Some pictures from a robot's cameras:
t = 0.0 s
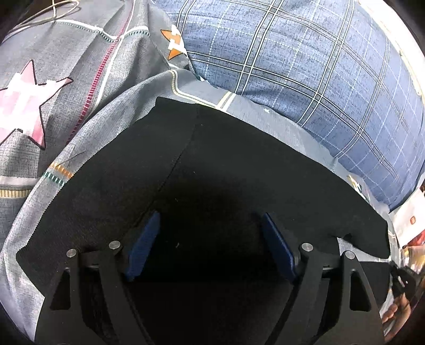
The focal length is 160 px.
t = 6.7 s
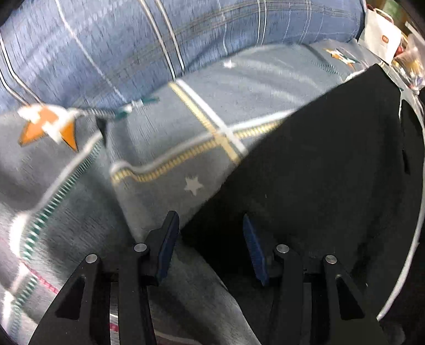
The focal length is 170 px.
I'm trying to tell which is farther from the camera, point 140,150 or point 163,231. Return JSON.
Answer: {"answer": "point 140,150"}
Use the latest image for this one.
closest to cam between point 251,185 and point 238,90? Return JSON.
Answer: {"answer": "point 251,185"}
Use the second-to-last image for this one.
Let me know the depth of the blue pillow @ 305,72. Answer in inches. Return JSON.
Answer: {"answer_in": 9.1}
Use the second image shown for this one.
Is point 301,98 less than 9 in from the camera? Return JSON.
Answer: {"answer": true}
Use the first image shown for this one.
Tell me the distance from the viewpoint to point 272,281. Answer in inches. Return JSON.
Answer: {"answer_in": 3.7}
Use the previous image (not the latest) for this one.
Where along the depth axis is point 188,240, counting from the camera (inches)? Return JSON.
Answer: {"answer_in": 4.1}
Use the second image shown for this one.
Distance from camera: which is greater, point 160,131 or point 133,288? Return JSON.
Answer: {"answer": "point 160,131"}
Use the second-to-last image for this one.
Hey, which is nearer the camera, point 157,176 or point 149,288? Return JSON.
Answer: {"answer": "point 149,288"}
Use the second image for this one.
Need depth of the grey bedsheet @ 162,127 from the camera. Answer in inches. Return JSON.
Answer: {"answer_in": 6.3}
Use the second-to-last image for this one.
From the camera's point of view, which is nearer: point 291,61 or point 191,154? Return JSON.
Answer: {"answer": "point 191,154"}
